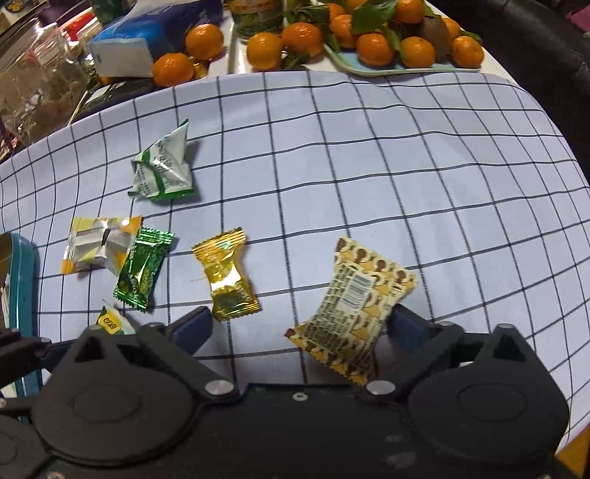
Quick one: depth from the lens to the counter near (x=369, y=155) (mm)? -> 199 mm.
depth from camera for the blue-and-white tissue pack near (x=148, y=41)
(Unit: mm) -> 184 mm.
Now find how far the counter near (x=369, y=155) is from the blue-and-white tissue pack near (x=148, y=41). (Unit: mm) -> 243 mm.
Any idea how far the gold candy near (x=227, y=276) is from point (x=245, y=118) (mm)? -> 145 mm.
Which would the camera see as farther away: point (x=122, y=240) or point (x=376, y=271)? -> Point (x=122, y=240).
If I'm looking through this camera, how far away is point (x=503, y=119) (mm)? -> 213 mm.
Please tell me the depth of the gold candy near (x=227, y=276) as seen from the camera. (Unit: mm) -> 157 mm.
